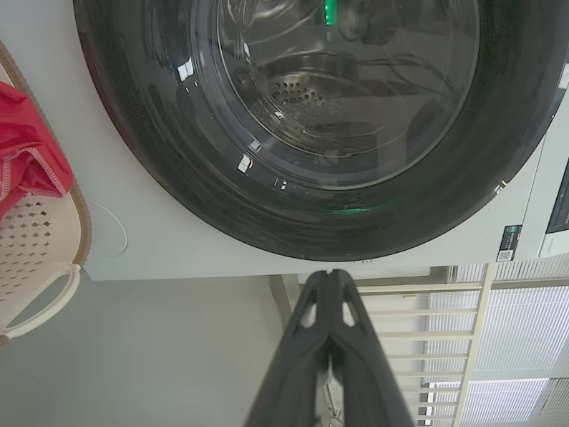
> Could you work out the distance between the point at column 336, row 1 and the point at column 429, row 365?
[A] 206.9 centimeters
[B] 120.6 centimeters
[A] 206.9 centimeters
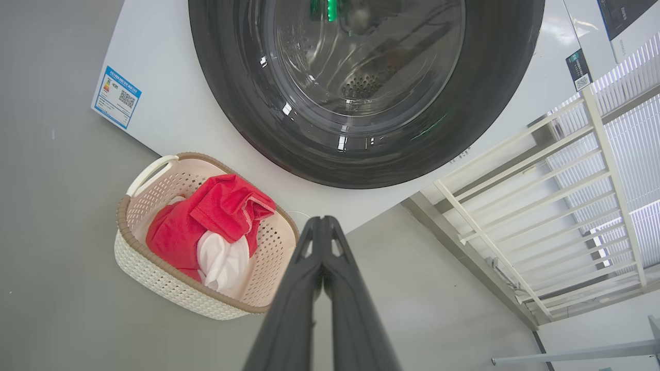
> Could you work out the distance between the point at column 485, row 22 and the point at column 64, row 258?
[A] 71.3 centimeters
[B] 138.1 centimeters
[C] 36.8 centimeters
[A] 71.3 centimeters
